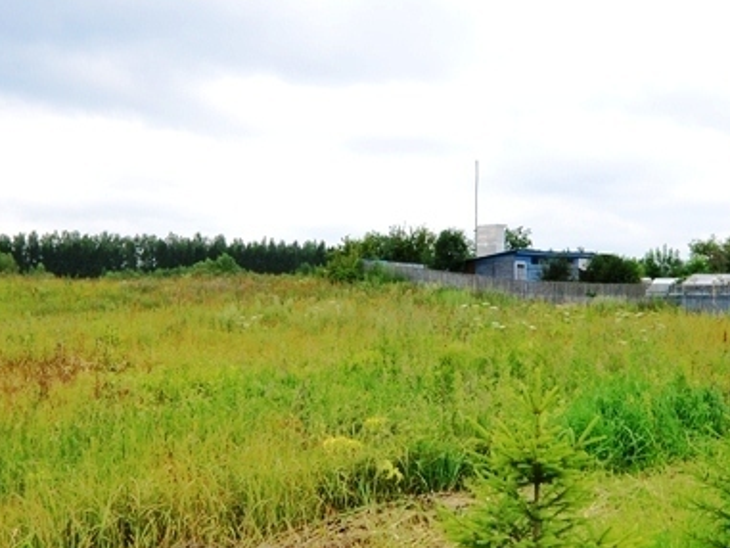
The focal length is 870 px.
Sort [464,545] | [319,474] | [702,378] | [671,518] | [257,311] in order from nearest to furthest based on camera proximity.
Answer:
[464,545], [671,518], [319,474], [702,378], [257,311]

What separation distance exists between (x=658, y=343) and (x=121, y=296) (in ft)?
44.1

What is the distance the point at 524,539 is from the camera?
243 cm

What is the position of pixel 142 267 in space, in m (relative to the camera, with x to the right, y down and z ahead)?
(-17.95, -0.49, 69.71)

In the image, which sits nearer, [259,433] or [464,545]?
[464,545]

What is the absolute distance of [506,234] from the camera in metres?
72.1

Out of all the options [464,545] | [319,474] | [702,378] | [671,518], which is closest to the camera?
[464,545]

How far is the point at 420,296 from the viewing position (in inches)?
930

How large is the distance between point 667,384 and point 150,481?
497cm

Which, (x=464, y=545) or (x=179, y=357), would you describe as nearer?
(x=464, y=545)

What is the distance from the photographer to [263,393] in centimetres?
775

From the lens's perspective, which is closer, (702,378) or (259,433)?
(259,433)

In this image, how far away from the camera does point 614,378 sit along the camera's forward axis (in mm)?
8256

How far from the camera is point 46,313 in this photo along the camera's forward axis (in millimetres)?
16697

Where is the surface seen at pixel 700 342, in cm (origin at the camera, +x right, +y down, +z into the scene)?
(445, 91, 1153)

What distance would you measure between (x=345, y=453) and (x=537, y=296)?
27473 millimetres

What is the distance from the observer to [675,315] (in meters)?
18.4

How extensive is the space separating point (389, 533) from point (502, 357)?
16.9 feet

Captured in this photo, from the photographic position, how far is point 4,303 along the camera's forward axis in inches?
720

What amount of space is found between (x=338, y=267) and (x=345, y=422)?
32.2m

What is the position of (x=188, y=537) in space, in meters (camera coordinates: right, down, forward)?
(-0.94, 1.41, 4.64)

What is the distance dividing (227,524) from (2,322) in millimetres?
10177

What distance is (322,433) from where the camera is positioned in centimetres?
630
